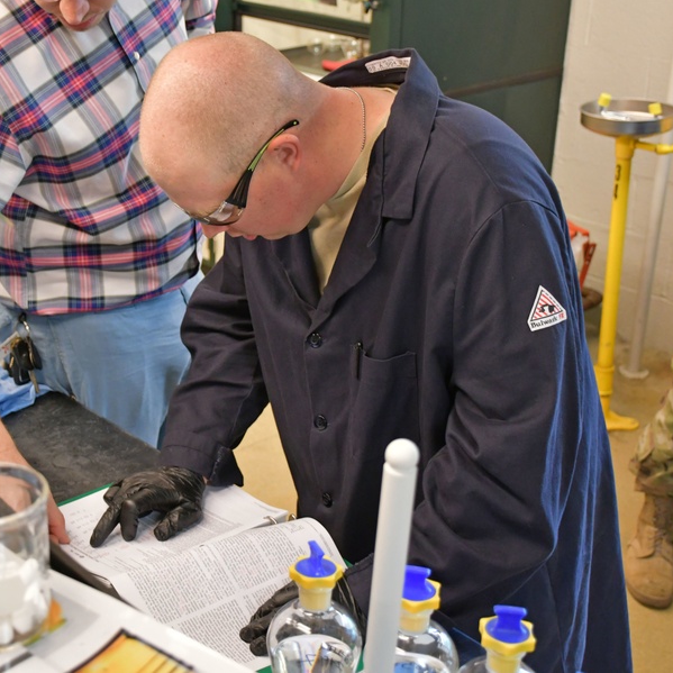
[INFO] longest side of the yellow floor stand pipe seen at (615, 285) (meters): 0.73
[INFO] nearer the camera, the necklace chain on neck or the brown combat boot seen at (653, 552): necklace chain on neck
